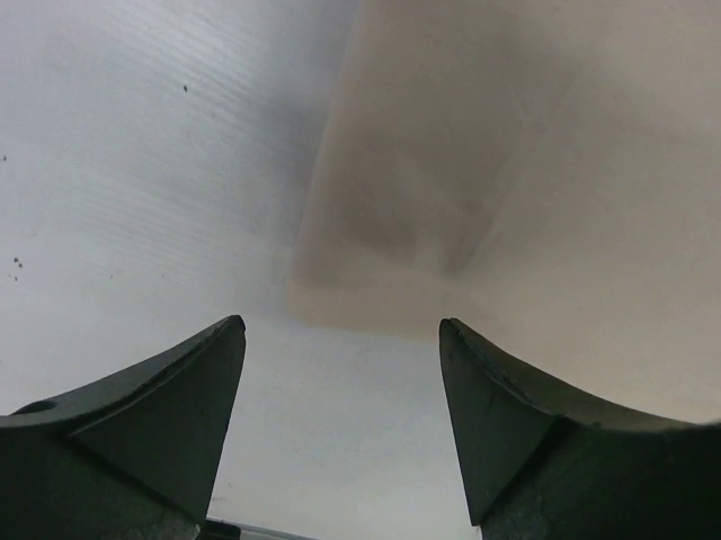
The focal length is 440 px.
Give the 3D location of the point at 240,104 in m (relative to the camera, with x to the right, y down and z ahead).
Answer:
(-0.037, -0.054, 0.139)

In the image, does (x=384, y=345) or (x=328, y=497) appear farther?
(x=328, y=497)

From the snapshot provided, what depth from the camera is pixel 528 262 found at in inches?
6.91

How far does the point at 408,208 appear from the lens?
161 mm

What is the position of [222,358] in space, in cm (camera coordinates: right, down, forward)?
(-3.8, 2.3, 12.5)

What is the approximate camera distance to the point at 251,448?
0.28m

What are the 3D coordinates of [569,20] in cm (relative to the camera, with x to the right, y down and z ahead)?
(5.8, -7.0, 12.0)

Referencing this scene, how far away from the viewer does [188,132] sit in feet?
0.48

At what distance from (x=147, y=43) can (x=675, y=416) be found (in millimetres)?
303

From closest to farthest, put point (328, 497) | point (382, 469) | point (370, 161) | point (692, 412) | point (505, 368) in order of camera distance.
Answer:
point (505, 368) → point (370, 161) → point (692, 412) → point (382, 469) → point (328, 497)

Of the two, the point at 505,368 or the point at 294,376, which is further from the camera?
the point at 294,376

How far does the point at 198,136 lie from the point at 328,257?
0.06m

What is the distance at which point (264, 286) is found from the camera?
18.9 centimetres

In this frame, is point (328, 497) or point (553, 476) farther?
point (328, 497)

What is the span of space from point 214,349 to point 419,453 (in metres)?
0.20

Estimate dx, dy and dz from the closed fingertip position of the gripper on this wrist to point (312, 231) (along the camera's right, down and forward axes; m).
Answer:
(-0.012, -0.034, 0.020)

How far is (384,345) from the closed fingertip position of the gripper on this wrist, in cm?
6.6

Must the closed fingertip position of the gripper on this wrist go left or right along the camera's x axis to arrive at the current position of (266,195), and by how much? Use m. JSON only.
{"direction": "left", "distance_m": 0.028}

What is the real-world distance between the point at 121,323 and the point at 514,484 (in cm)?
19.2

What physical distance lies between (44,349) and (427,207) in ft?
0.67

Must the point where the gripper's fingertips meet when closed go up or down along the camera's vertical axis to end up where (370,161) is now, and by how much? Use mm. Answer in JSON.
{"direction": "up", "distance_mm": 55}

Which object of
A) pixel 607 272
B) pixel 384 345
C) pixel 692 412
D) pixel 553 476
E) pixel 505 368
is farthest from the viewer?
pixel 692 412

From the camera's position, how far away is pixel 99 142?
149mm

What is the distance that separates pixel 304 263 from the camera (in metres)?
0.18

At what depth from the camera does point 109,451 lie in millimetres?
69

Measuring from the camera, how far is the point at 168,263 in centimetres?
18.3

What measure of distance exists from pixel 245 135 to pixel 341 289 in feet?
0.24
